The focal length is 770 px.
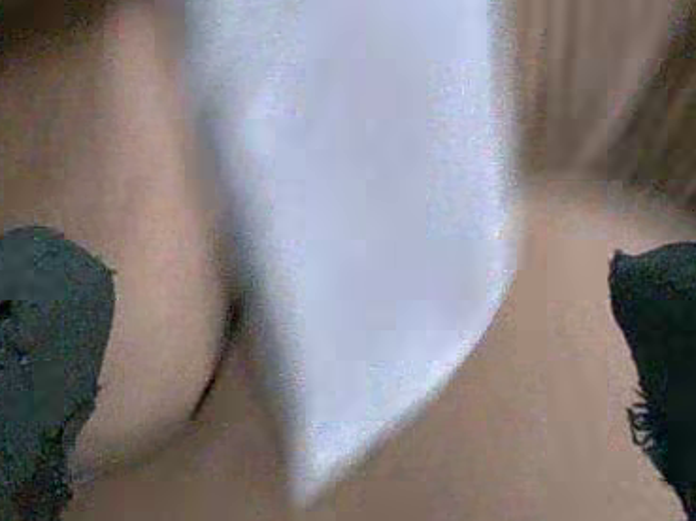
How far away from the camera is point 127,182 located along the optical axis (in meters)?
0.43

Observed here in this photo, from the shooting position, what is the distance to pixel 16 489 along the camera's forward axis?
72 mm

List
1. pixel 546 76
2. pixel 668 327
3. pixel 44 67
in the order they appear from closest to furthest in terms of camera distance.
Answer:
pixel 668 327, pixel 44 67, pixel 546 76

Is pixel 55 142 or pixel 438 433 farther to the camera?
pixel 438 433

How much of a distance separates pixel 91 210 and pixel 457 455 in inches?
11.18

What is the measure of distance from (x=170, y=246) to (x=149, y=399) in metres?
0.10

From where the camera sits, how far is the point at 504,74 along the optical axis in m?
0.68

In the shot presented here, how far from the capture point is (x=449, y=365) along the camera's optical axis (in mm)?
556

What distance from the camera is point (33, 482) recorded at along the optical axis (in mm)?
76

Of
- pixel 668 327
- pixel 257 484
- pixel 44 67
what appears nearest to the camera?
pixel 668 327

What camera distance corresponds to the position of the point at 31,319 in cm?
8.1

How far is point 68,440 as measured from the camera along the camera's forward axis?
0.09 metres

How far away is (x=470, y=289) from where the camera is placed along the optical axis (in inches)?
21.80

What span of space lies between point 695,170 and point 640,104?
8.4 centimetres

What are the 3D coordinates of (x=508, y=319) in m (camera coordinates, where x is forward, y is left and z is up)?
(0.608, -0.123, -0.045)

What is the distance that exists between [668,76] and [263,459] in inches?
20.34

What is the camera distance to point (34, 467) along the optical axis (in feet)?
0.25

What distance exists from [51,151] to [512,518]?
0.36m

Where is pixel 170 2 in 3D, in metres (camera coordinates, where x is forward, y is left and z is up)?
(0.428, 0.102, 0.148)

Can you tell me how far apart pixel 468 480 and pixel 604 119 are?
403 millimetres

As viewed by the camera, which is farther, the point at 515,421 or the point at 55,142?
the point at 515,421

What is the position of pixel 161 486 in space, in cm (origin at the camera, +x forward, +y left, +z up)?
(48.4, 11.7, -14.0)
